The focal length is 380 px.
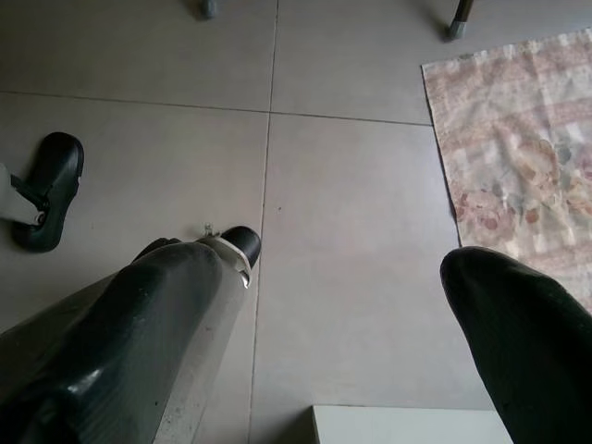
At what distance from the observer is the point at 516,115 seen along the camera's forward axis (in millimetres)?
683

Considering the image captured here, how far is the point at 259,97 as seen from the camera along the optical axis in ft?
2.152

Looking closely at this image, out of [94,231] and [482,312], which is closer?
[482,312]

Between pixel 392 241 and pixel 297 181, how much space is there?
0.200 metres

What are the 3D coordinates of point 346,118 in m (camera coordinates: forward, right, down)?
(0.664, 0.089, -0.178)

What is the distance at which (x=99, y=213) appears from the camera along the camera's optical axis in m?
0.638

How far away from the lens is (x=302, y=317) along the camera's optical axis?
65.4 centimetres

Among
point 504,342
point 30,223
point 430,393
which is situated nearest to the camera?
point 504,342

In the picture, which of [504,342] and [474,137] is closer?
[504,342]

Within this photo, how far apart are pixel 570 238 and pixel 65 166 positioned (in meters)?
0.893

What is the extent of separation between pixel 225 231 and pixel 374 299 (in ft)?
0.941

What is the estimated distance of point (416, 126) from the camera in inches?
26.49

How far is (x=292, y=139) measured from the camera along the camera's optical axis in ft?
2.159

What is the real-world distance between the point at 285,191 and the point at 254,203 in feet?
0.188

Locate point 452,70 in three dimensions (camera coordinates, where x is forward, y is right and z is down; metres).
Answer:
(0.679, 0.286, -0.272)

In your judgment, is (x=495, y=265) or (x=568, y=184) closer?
(x=495, y=265)

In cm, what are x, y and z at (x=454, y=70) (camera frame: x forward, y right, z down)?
(68.0, 29.0, -27.2)

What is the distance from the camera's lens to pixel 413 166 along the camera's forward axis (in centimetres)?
67.1

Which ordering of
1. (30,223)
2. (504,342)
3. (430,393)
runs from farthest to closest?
(430,393)
(30,223)
(504,342)

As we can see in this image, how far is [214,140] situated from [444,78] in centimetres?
43.1

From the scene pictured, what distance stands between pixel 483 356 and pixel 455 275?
2.0 cm

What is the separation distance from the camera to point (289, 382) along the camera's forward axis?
65.3cm

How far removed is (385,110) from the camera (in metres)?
0.669
